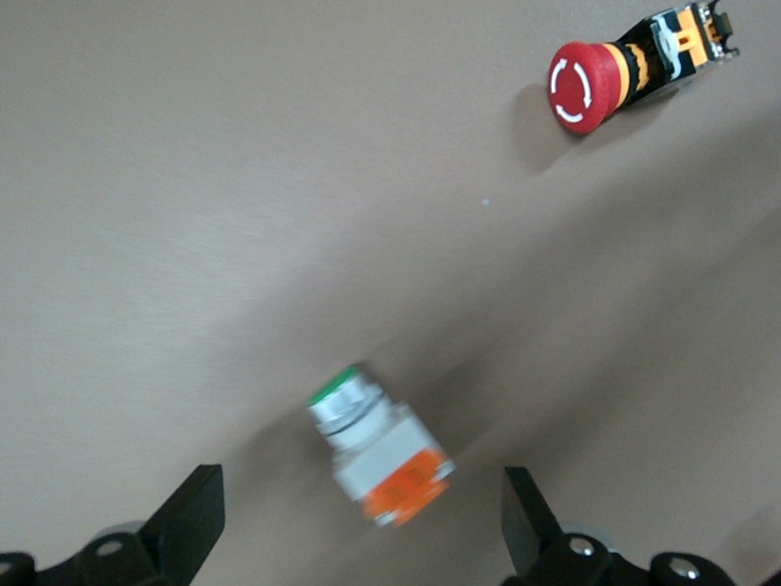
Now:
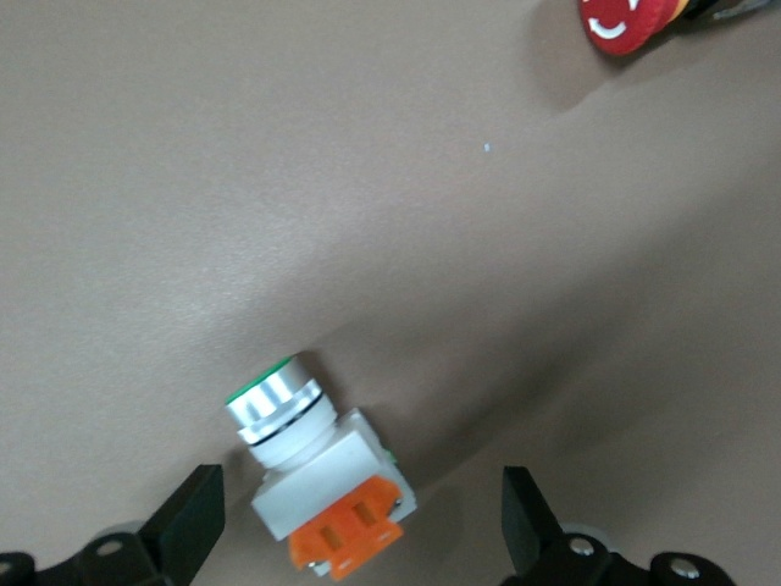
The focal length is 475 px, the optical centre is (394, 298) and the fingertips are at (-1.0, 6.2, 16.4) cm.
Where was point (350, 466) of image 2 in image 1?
[406, 443]
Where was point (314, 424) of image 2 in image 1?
[378, 415]
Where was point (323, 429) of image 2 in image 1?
[384, 418]
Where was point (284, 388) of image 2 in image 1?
[355, 392]
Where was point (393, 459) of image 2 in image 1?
[434, 436]
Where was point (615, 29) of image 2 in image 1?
[577, 116]
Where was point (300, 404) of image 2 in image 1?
[367, 402]
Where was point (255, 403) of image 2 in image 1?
[334, 404]
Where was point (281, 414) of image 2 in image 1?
[354, 410]
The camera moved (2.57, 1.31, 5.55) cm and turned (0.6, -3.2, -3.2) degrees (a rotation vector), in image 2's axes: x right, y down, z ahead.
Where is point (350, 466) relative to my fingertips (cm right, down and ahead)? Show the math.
Match in image 1: (406, 443)
Lens distortion: small
Corrected for the turn = (406, 443) rotated by (-0.6, 3.2, 3.2) degrees = (424, 450)
Disparity in x = 424 − 350 = 74 px
Pixels from centre = 424 − 394 = 30 px
Depth = (focal length × move right − pixels from centre × move ahead) ÷ disparity = (475 × 2.57 − 30 × 5.55) ÷ 74 = (1220.75 − 166.5) ÷ 74 = 1054.25 ÷ 74 = 14.2 cm
Right of the camera = (x − centre x) × depth ÷ focal length = (350 − 394) × 14.2 ÷ 475 = -1.3 cm
Down from the camera = (y − centre y) × depth ÷ focal length = (466 − 298) × 14.2 ÷ 475 = 5.0 cm
From the fingertips = (right, down, depth) − fingertips = (-1.3, 5.0, 14.2) − (-1.0, 6.2, 16.4) = (-0.3, -1.2, -2.2) cm
If I closed now, would that point be between the fingertips? maybe
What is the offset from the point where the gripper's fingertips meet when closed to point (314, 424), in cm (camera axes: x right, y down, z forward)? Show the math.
Match in image 1: (378, 415)
Lens distortion: small
Corrected for the turn = (378, 415) rotated by (-0.6, 3.2, 3.2) degrees = (398, 420)
Disparity in x = 398 − 314 = 84 px
Pixels from centre = 398 − 394 = 4 px
Depth = (focal length × move right − pixels from centre × move ahead) ÷ disparity = (475 × 2.57 − 4 × 5.55) ÷ 84 = (1220.75 − 22.2) ÷ 84 = 1198.55 ÷ 84 = 14.3 cm
Right of the camera = (x − centre x) × depth ÷ focal length = (314 − 394) × 14.3 ÷ 475 = -2.4 cm
Down from the camera = (y − centre y) × depth ÷ focal length = (424 − 298) × 14.3 ÷ 475 = 3.8 cm
From the fingertips = (right, down, depth) − fingertips = (-2.4, 3.8, 14.3) − (-1.0, 6.2, 16.4) = (-1.4, -2.4, -2.1) cm
If I closed now, would that point be between the fingertips? no
